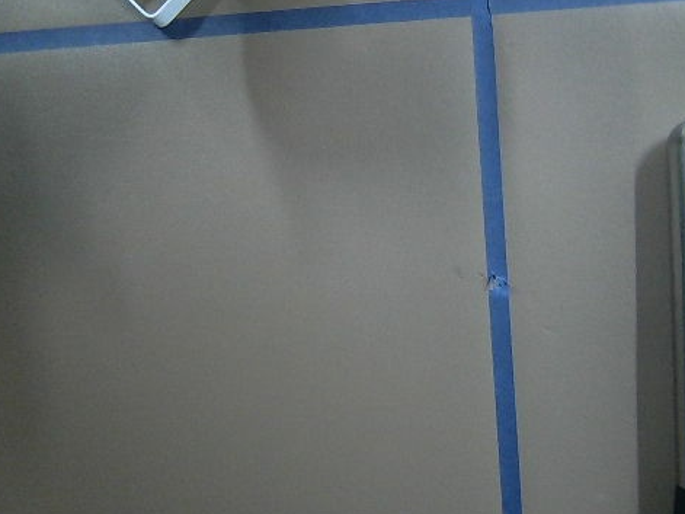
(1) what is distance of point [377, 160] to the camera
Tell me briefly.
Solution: It's 335 millimeters away.
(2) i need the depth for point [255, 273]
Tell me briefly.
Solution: Roughly 340 millimeters.
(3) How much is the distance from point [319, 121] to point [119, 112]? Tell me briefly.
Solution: ~98 millimeters
